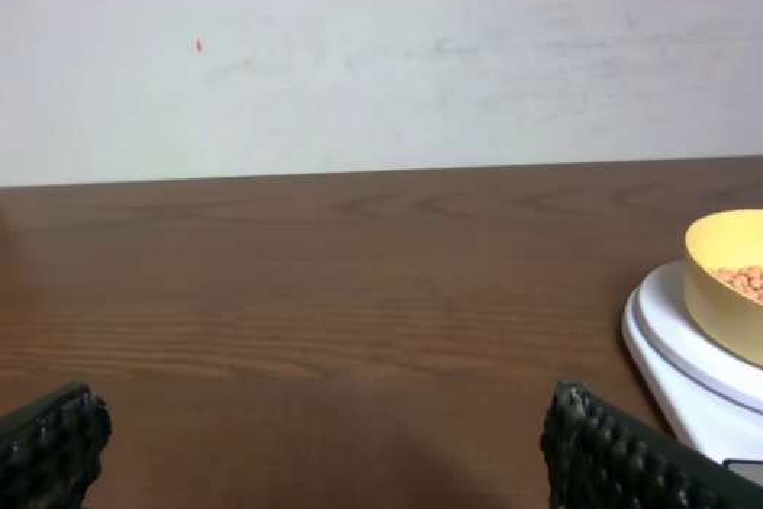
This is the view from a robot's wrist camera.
Operator: Distance between end-effector fingertips and the scale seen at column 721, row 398 (cm)? Answer in JSON.
Robot: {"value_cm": 26.8}
Operator: So is the bowl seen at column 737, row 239 left of the fingers, or right of them? Answer in JSON.
Robot: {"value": "right"}
Operator: How far ahead, along the approach direction, is the bowl from the gripper fingers (cm)? Answer in JSON.
Robot: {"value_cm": 20.1}
